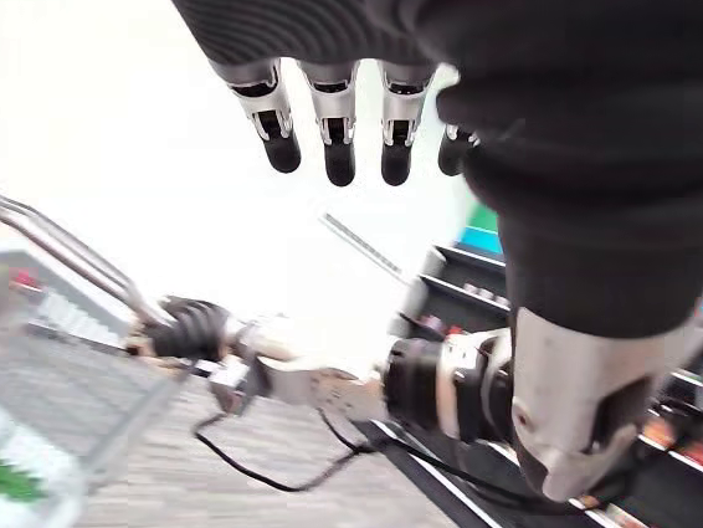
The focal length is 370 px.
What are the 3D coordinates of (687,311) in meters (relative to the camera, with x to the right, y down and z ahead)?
(0.087, 0.012, 0.091)

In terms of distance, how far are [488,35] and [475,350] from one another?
0.790 feet

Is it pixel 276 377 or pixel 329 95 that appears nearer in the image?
pixel 329 95

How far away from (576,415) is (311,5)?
143 millimetres

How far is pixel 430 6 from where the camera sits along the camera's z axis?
0.060 meters

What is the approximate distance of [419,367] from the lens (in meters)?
0.276

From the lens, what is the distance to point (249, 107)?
14.1 centimetres

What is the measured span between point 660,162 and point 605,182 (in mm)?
12

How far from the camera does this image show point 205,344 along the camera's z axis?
34.6 cm

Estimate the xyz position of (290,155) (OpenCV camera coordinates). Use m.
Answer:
(-0.027, -0.049, 0.171)

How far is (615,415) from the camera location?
0.392 ft

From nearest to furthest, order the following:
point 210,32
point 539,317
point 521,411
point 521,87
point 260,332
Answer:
point 521,87
point 210,32
point 539,317
point 521,411
point 260,332

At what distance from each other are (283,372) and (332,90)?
22.6 cm

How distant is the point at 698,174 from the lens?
0.059 metres

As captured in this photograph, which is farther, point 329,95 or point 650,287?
point 329,95

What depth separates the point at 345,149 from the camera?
0.647 ft

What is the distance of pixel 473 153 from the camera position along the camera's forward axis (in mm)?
92

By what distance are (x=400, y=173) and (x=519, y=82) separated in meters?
0.148

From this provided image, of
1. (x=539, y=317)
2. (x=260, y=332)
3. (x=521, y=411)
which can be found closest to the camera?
(x=539, y=317)

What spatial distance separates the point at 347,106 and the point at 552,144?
12.1cm

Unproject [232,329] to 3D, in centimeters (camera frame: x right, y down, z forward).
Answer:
(-10.8, 6.0, 35.1)

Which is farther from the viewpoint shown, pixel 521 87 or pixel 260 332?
pixel 260 332

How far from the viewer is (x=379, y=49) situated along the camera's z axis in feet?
0.278
